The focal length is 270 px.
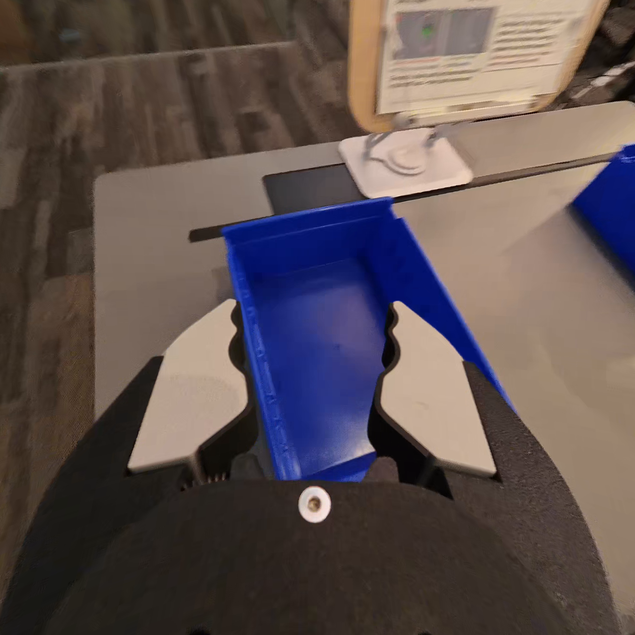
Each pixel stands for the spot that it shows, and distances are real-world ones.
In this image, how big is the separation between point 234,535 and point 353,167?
556 millimetres

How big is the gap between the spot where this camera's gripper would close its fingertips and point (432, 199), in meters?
0.446

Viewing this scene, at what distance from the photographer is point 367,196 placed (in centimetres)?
47.2

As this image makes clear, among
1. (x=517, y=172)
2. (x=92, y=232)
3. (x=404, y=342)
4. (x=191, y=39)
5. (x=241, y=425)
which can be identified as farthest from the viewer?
(x=191, y=39)

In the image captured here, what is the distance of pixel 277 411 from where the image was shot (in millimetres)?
307

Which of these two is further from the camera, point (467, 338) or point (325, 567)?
point (467, 338)

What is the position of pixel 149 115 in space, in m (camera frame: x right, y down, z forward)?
(-1.041, -1.252, 1.652)

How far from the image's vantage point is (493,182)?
515mm

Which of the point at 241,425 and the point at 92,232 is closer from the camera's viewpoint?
the point at 241,425

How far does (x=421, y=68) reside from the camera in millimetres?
316

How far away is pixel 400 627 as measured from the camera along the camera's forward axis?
37 millimetres

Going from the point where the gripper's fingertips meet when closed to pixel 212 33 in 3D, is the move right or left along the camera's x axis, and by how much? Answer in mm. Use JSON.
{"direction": "left", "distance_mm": 835}

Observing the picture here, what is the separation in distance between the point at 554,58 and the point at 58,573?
61.1 centimetres

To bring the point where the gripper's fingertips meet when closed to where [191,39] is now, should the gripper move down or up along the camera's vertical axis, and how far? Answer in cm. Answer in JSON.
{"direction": "up", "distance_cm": 213.3}

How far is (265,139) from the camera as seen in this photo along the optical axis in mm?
1617

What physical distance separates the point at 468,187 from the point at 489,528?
593mm

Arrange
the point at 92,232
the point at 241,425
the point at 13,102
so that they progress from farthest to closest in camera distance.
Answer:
the point at 13,102 > the point at 92,232 > the point at 241,425

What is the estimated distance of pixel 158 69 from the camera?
1.862 m

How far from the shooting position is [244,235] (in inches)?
12.31

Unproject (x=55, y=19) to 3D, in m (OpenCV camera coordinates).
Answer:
(-2.034, -2.317, 2.070)

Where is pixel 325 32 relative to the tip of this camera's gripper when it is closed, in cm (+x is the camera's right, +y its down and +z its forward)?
(7.1, -237.4, 208.0)

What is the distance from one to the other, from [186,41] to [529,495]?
3113 millimetres

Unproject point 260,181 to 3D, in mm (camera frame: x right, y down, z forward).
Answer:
(-101, -240, 471)

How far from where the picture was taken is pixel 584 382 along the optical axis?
0.360m

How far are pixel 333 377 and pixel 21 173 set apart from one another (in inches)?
81.45

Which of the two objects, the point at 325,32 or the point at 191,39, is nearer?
the point at 191,39

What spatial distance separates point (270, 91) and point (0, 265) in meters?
1.826
